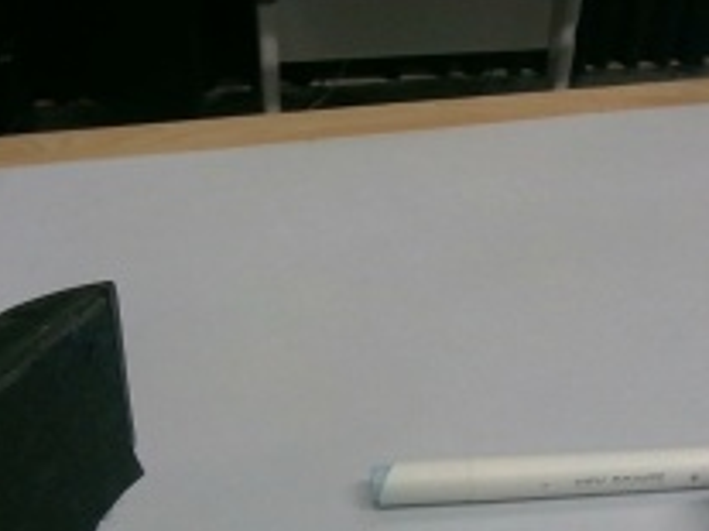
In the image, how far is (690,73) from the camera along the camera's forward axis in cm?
249.9

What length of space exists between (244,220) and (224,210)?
15mm

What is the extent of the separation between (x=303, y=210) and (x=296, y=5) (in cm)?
148.8

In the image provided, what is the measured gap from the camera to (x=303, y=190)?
0.398m

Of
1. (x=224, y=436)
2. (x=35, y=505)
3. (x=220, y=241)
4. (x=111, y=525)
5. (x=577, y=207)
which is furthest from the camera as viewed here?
(x=577, y=207)

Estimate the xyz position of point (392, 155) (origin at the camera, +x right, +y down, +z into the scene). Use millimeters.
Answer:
(23, -63, 436)

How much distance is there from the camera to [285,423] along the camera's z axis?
25.4 centimetres

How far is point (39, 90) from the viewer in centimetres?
184.6

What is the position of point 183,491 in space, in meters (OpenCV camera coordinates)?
(-0.052, 0.069, 0.230)

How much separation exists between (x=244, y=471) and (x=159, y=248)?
0.145 metres

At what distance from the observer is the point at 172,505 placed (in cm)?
22.6

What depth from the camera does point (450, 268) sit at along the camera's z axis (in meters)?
0.334

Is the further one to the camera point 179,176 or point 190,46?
point 190,46

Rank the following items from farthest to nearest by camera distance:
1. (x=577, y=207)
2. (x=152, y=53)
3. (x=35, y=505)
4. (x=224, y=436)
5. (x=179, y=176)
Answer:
(x=152, y=53) → (x=179, y=176) → (x=577, y=207) → (x=224, y=436) → (x=35, y=505)

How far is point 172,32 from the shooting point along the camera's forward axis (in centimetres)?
174.6

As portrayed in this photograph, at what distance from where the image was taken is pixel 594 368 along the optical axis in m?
0.276

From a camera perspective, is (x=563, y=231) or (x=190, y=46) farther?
(x=190, y=46)

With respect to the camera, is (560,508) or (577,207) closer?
(560,508)

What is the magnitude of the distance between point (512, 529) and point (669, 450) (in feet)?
0.190

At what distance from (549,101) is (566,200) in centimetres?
20.6

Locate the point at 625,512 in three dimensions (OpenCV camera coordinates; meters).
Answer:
(0.083, 0.076, 0.219)

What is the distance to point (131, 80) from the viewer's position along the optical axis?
1.799 metres

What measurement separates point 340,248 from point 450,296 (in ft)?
0.200
